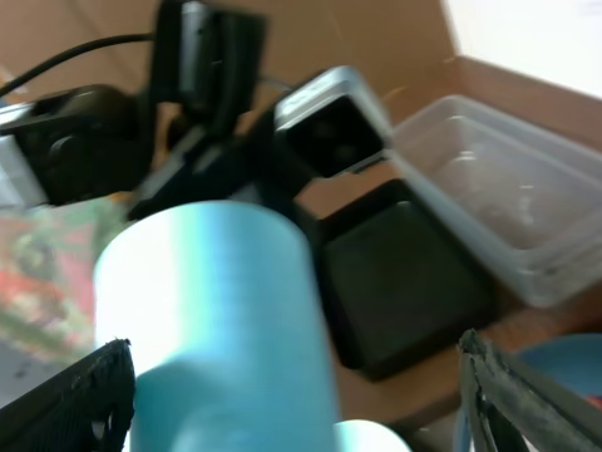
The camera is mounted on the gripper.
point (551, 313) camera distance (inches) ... 16
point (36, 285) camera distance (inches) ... 41
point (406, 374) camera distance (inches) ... 17
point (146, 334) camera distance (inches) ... 4
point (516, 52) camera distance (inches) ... 28
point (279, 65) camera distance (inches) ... 33
